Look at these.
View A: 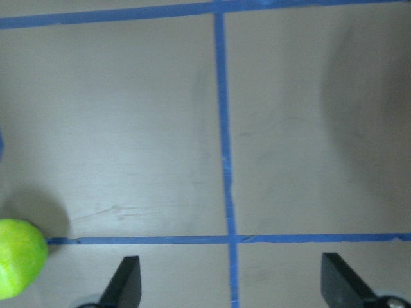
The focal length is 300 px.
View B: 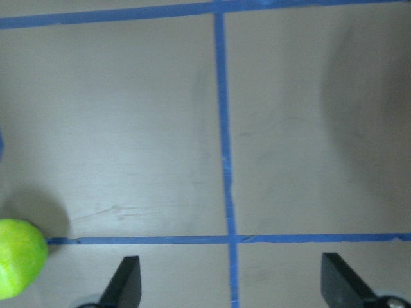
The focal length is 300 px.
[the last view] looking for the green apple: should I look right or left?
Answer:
left
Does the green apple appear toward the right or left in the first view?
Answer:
left
